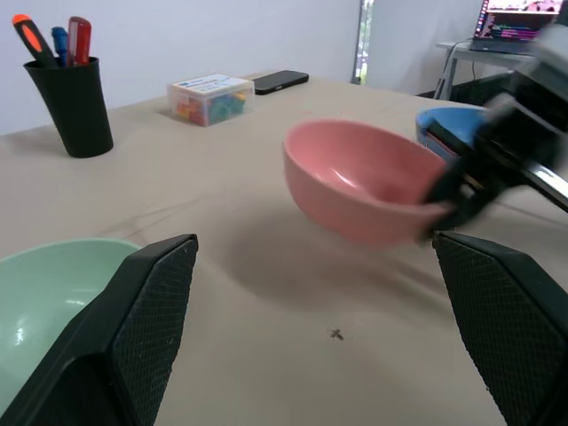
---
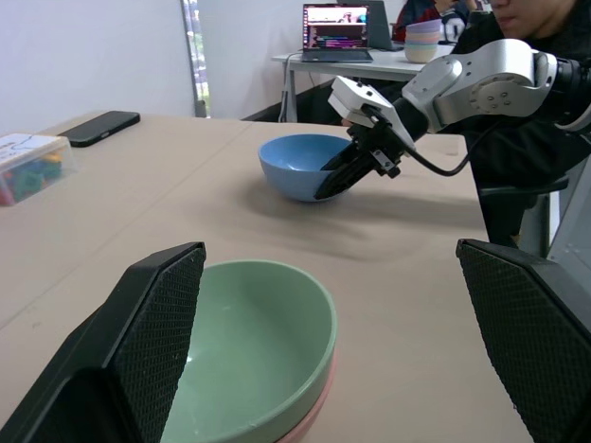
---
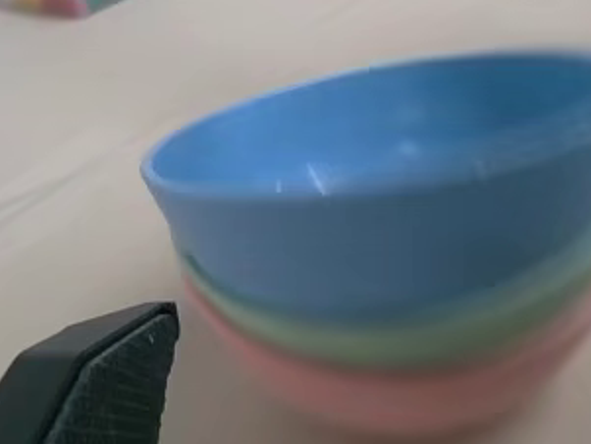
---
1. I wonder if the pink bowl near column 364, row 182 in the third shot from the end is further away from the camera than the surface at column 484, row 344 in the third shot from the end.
yes
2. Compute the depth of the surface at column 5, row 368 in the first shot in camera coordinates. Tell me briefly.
About 0.214 m.
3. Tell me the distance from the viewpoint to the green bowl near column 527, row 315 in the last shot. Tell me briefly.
0.185 m or so.
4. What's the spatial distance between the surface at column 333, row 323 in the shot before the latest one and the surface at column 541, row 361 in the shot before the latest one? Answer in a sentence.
The distance is about 0.163 m.
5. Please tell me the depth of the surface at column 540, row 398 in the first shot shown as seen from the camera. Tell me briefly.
0.062 m or so.
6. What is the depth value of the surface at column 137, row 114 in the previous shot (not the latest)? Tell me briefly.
Approximately 0.790 m.
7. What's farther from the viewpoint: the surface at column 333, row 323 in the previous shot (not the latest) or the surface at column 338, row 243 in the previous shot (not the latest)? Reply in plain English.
The surface at column 338, row 243 in the previous shot (not the latest), I'd say.
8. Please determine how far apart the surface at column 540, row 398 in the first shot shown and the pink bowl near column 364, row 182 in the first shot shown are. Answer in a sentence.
My estimate is 0.276 m.
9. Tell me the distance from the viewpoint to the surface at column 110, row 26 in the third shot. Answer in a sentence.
The camera is 0.579 m from the surface at column 110, row 26 in the third shot.
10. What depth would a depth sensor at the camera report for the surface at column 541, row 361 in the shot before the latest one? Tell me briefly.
0.068 m, roughly.
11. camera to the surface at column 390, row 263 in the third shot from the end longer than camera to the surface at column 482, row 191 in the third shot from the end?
yes
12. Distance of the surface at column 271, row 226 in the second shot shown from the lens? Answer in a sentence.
It's 0.427 m away.
